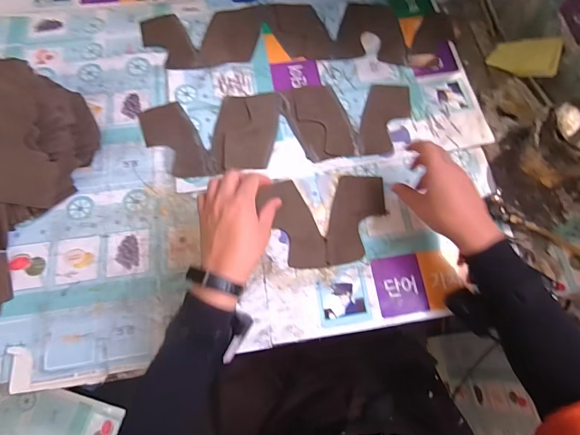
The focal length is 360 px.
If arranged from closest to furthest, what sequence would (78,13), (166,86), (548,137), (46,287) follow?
(548,137) < (46,287) < (166,86) < (78,13)

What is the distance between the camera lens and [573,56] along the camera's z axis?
1.759ft

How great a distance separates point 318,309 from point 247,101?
0.366m

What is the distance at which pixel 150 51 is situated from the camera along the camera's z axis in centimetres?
67.2

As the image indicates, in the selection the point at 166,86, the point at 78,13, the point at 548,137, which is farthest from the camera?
the point at 78,13

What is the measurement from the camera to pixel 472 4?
680 mm

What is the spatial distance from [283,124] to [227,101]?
105 millimetres

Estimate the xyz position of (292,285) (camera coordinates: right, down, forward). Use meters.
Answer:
(0.005, 0.098, 0.519)

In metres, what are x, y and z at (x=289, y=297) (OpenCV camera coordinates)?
(0.000, 0.113, 0.514)

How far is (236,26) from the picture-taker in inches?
26.80

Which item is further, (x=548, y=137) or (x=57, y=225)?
(x=57, y=225)

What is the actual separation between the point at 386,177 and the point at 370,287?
0.594 ft

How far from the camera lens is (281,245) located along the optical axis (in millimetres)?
540

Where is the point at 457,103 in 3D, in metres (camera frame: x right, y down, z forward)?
(0.292, -0.197, 0.603)

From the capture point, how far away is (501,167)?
55.5 cm

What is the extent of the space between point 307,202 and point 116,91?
38.4 cm

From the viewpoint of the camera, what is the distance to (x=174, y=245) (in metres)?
0.546

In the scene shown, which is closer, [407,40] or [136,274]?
[136,274]

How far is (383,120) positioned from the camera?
604mm

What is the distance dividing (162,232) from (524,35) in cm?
71.2

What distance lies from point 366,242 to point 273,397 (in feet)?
1.174

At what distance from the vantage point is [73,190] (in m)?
0.575

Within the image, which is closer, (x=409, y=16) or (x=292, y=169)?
(x=292, y=169)
